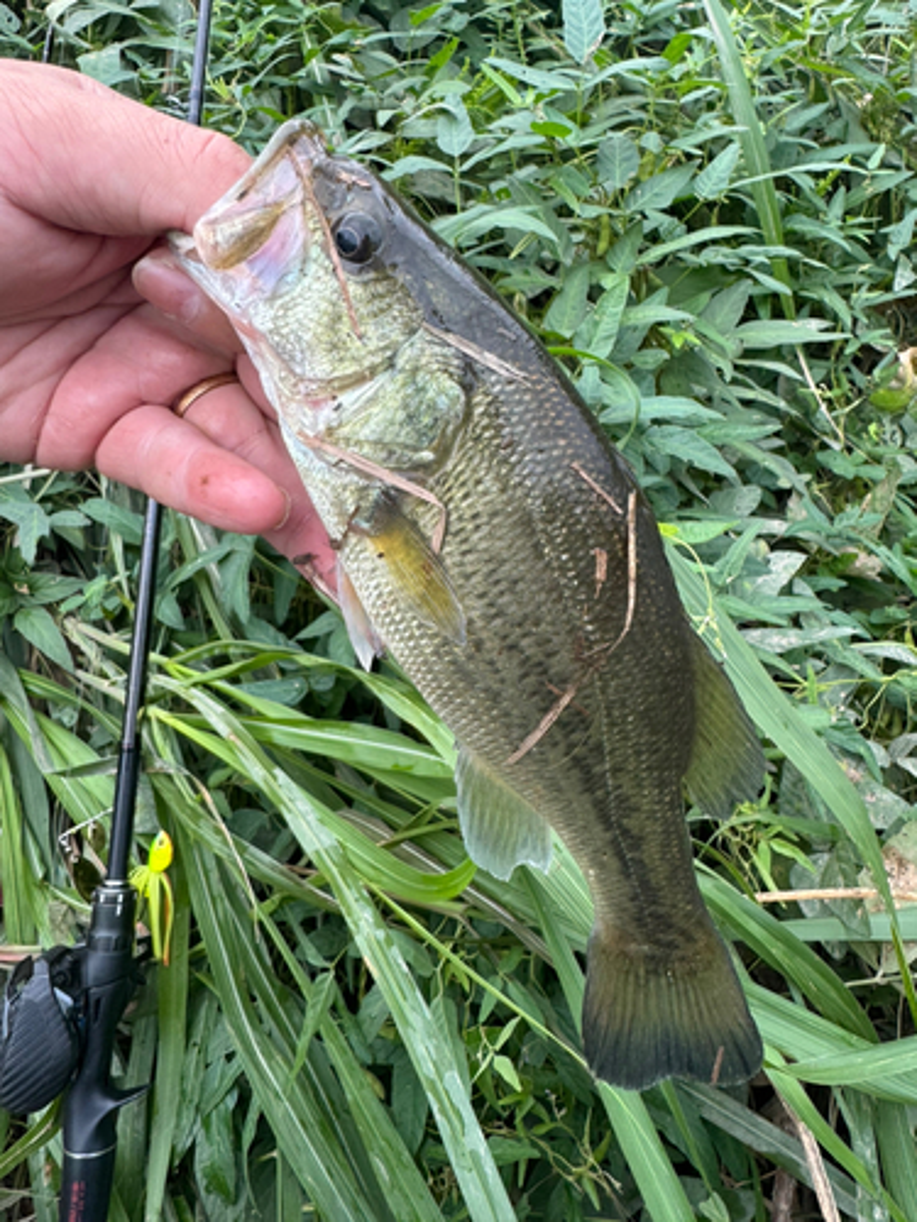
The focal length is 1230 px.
[INFO] depth gap pixel (143, 1025) vs pixel (448, 394): 11.6 cm.
[INFO] the yellow lure distance from viewpoint: 43.7 cm.
[INFO] point-to-point distance the yellow lure near (157, 893)–pixel (580, 751): 17.4 cm.
[INFO] point-to-point distance pixel (15, 587)–pixel (448, 394): 25.1 cm.
